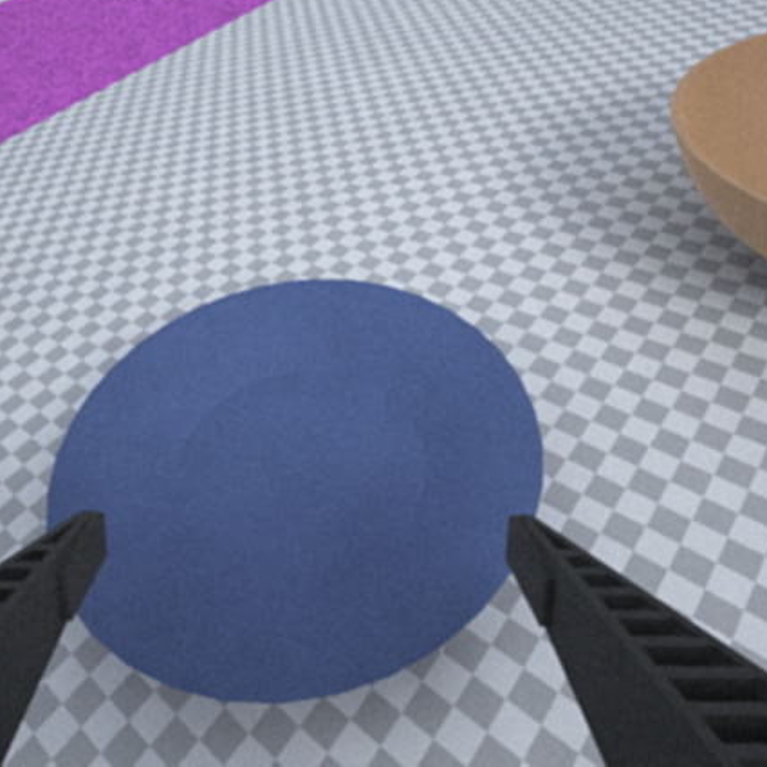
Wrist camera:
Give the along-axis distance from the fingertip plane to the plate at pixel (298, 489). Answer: The plate at pixel (298, 489) is 58 mm ahead.
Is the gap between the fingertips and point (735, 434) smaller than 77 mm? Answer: No.
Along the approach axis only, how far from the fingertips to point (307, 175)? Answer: Close to 235 mm.
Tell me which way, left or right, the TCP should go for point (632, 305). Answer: Hmm, right.
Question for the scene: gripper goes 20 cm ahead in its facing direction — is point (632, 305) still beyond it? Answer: No.
